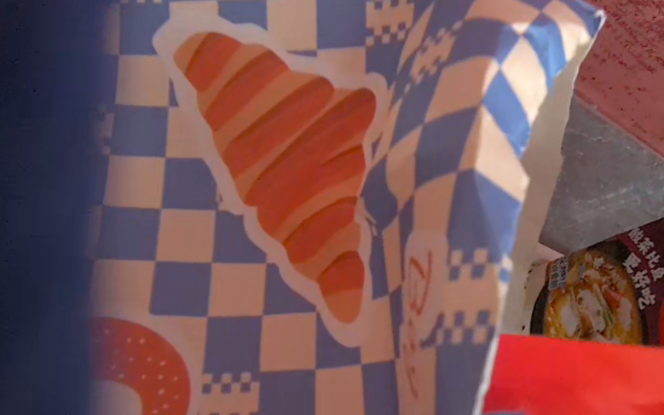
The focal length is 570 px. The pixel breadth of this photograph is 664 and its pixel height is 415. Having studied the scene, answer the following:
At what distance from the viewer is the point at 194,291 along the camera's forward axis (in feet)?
0.477

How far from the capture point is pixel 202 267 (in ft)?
0.483

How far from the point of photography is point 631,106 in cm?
73.8

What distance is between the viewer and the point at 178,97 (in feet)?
0.541

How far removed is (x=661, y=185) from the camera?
29.56 inches

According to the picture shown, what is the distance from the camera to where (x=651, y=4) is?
58.2 centimetres

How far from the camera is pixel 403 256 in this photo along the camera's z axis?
10.6cm
